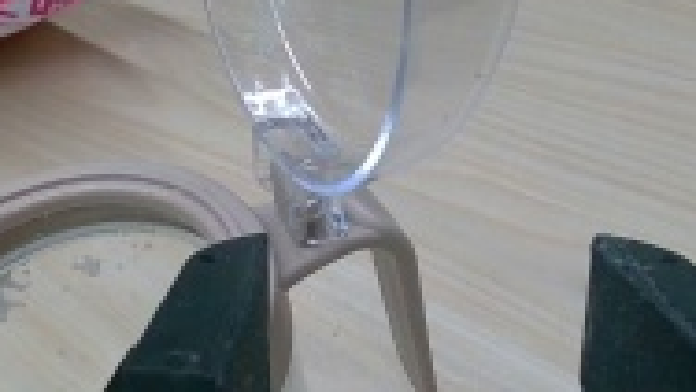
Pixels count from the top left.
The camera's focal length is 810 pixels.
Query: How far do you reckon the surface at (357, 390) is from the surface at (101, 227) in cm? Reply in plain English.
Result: Looks like 9.6 cm.
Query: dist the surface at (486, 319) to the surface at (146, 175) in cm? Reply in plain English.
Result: They're about 12.2 cm apart.
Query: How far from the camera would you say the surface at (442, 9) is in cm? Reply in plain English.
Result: The surface at (442, 9) sits about 9.7 cm away.
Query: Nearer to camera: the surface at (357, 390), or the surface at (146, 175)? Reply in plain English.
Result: The surface at (146, 175), I think.
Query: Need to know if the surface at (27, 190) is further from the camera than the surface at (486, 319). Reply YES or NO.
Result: NO.
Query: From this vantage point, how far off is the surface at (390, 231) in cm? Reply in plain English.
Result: 15.5 cm.
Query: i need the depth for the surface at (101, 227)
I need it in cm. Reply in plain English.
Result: Looks like 16.5 cm.
